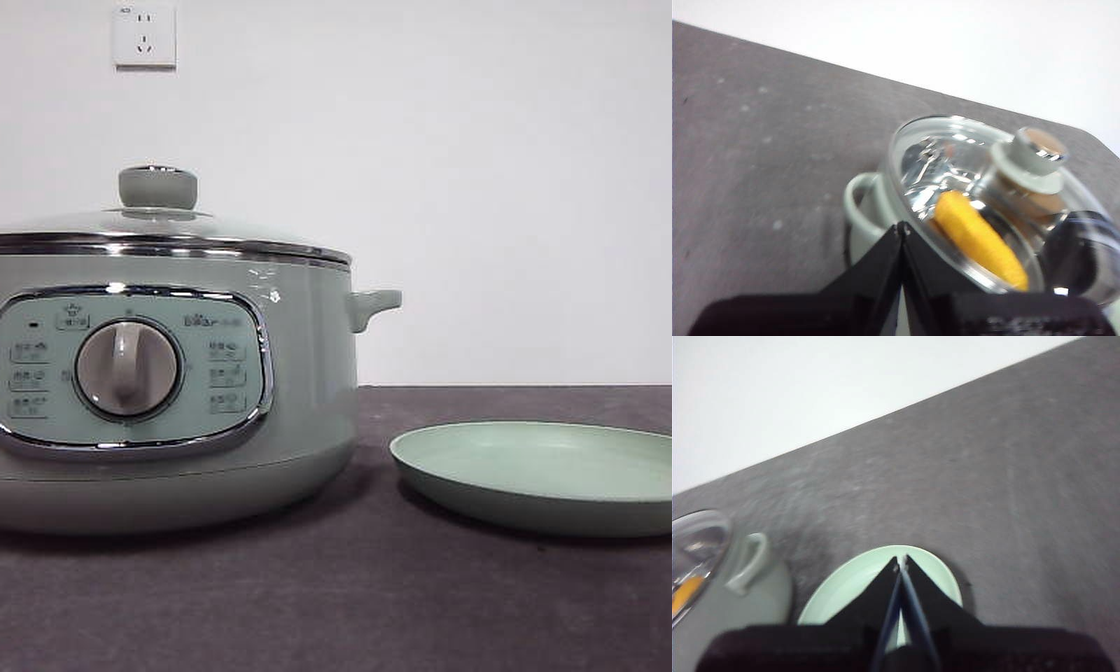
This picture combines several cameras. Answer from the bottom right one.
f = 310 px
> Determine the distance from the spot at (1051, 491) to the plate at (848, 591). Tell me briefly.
Approximately 0.288 m.
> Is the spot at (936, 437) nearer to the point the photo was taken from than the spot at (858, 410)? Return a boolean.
True
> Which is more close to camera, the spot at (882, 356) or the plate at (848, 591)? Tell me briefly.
The plate at (848, 591).
